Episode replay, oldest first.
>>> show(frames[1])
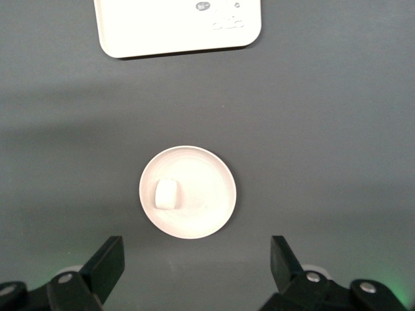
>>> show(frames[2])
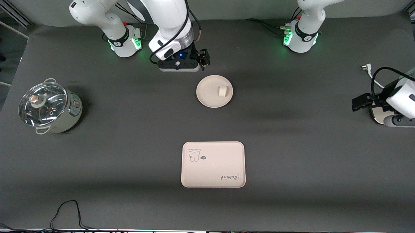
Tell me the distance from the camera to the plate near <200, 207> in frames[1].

Around 20.8 in.

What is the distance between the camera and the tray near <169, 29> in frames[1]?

I'd estimate 18.6 in.

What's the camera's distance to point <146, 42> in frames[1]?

It's 18.9 in away.

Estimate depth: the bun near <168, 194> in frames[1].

I'd estimate 19.4 in.

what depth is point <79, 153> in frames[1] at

Estimated at 21.1 in.

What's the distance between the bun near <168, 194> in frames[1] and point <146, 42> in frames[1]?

Around 11.7 in.

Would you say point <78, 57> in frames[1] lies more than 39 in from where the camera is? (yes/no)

no

